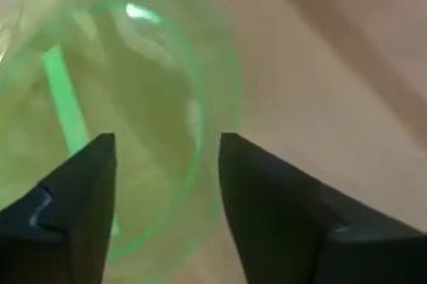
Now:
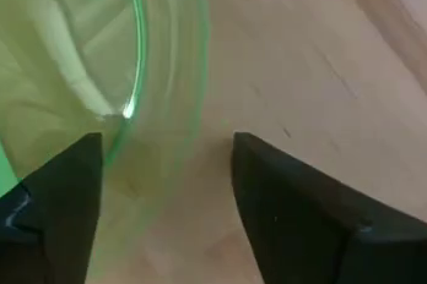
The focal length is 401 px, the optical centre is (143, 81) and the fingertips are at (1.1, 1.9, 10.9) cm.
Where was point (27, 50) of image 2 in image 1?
[127, 117]
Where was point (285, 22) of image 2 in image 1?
[304, 92]
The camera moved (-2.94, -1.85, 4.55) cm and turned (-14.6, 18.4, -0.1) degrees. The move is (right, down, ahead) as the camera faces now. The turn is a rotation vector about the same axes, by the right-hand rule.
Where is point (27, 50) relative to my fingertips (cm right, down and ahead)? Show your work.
Match in image 1: (127, 117)
Lens distortion: small
Without the rotation = (127, 117) rotated by (14.6, -18.4, 0.1) degrees = (-10, 12)
Shift in y = 12 - 50 = -38 px
Pixels from centre = 12 - 81 = -69 px
Depth = (focal length * move down - pixels from centre * move ahead) / shift = (401 * (-1.85) - (-69) * 4.55) / (-38) = (-741.85 - (-313.95)) / (-38) = -427.9 / (-38) = 11.3 cm
Right of the camera = (x - centre x) * depth / focal length = (27 - 143) * 11.3 / 401 = -3.3 cm
Down from the camera = (y - centre y) * depth / focal length = (50 - 81) * 11.3 / 401 = -0.9 cm
From the fingertips = (right, down, depth) - fingertips = (-3.3, -0.9, 11.3) - (1.1, 1.9, 10.9) = (-4.4, -2.8, 0.4) cm
Between the fingers? no
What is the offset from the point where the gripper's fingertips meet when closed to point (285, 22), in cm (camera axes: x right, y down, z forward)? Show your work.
Match in image 1: (304, 92)
Lens distortion: small
Without the rotation = (304, 92) rotated by (14.6, -18.4, 0.1) degrees = (169, -10)
Shift in x = 169 - 285 = -116 px
Pixels from centre = 169 - 143 = 26 px
Depth = (focal length * move right - pixels from centre * move ahead) / shift = (401 * (-2.94) - 26 * 4.55) / (-116) = (-1178.94 - 118.3) / (-116) = -1297.24 / (-116) = 11.2 cm
Right of the camera = (x - centre x) * depth / focal length = (285 - 143) * 11.2 / 401 = 4.0 cm
Down from the camera = (y - centre y) * depth / focal length = (22 - 81) * 11.2 / 401 = -1.6 cm
From the fingertips = (right, down, depth) - fingertips = (4.0, -1.6, 11.2) - (1.1, 1.9, 10.9) = (2.9, -3.5, 0.3) cm
Between the fingers? no
